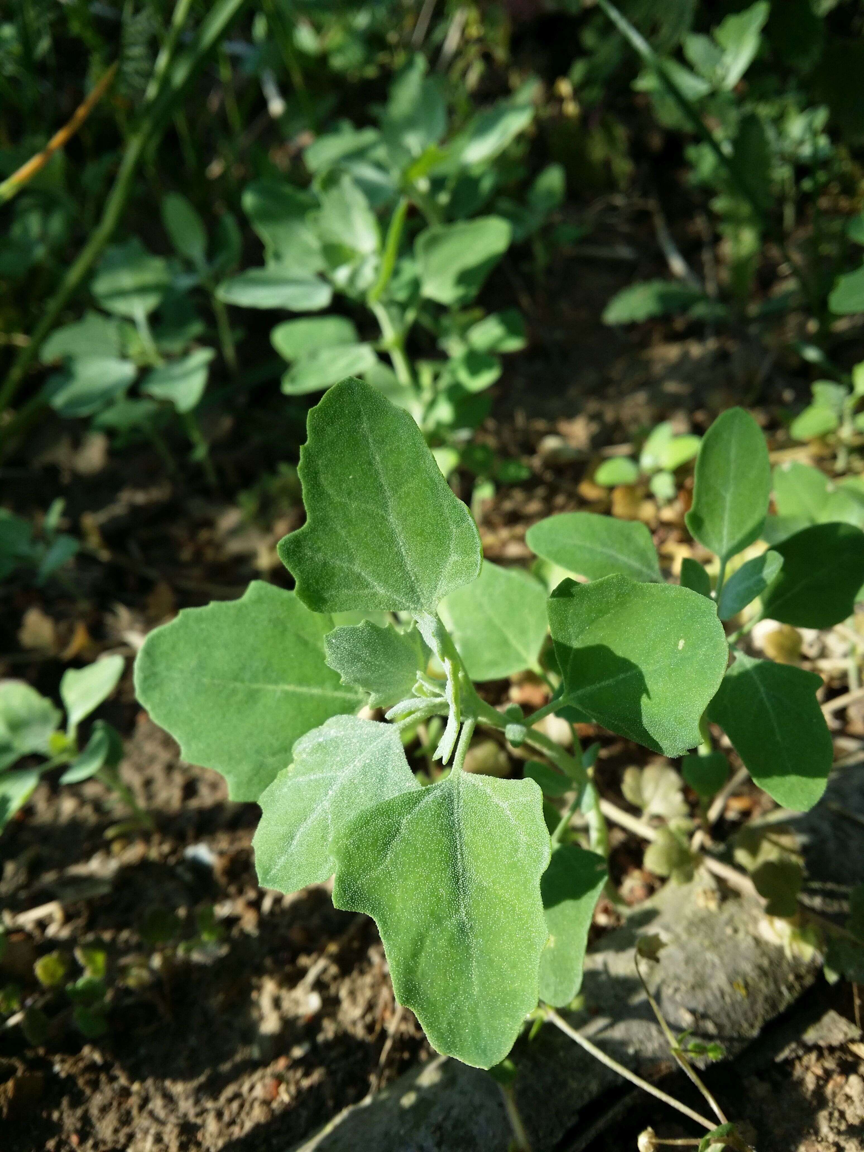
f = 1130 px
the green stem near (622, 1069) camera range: 189 mm.
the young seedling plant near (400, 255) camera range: 327 mm.
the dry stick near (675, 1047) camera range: 189 mm.
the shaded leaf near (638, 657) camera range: 171 mm.
